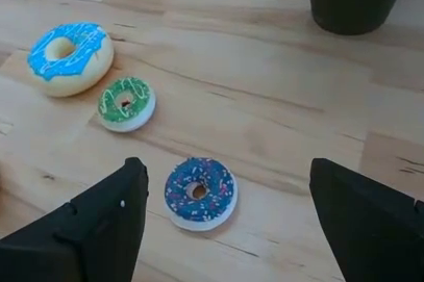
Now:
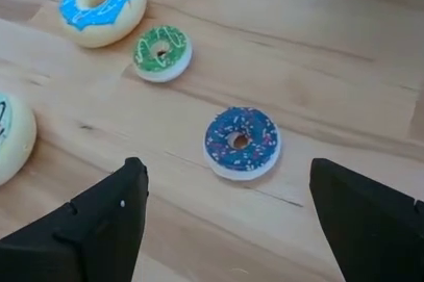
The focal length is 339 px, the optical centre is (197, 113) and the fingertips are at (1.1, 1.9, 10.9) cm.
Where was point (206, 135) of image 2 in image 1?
[166, 186]
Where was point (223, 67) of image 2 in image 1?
[185, 117]
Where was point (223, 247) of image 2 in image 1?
out of view
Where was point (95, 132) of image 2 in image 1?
[57, 182]
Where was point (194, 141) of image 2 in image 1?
[154, 191]
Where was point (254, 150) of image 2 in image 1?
[211, 201]
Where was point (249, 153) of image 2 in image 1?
[206, 204]
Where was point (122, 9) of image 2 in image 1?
[89, 61]
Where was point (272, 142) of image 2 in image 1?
[228, 192]
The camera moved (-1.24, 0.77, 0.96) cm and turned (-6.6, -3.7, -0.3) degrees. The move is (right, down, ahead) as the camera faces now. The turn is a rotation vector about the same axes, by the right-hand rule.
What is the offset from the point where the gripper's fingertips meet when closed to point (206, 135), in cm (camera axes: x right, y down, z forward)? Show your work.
Same point in image 1: (166, 186)
Lens distortion: small
Without the rotation = (166, 186) rotated by (6.6, 3.7, 0.3) degrees = (188, 146)
Shift in x = 188 - 206 = -18 px
Pixels from centre = 188 - 197 = -9 px
Depth = (focal length · move right - pixels from centre · move ahead) / shift = (339 · (-1.24) - (-9) · 0.96) / (-18) = (-420.36 - (-8.64)) / (-18) = -411.72 / (-18) = 22.9 cm
Right of the camera = (x - centre x) · depth / focal length = (206 - 197) · 22.9 / 339 = 0.6 cm
Down from the camera = (y - centre y) · depth / focal length = (135 - 113) · 22.9 / 339 = 1.5 cm
From the fingertips = (right, down, depth) - fingertips = (0.6, 1.5, 22.9) - (1.1, 1.9, 10.9) = (-0.5, -0.4, 12.0) cm
Between the fingers? no
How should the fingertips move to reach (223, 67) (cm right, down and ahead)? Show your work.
Same point in image 1: (185, 117)
Lens distortion: small
Without the rotation = (185, 117) rotated by (6.6, 3.7, 0.3) degrees = (207, 78)
Shift in x = 207 - 223 = -16 px
Pixels from centre = 207 - 197 = 10 px
Depth = (focal length · move right - pixels from centre · move ahead) / shift = (339 · (-1.24) - 10 · 0.96) / (-16) = (-420.36 - 9.6) / (-16) = -429.96 / (-16) = 26.9 cm
Right of the camera = (x - centre x) · depth / focal length = (223 - 197) · 26.9 / 339 = 2.1 cm
Down from the camera = (y - centre y) · depth / focal length = (67 - 113) · 26.9 / 339 = -3.7 cm
From the fingertips = (right, down, depth) - fingertips = (2.1, -3.7, 26.9) - (1.1, 1.9, 10.9) = (1.0, -5.6, 16.0) cm
Between the fingers? no
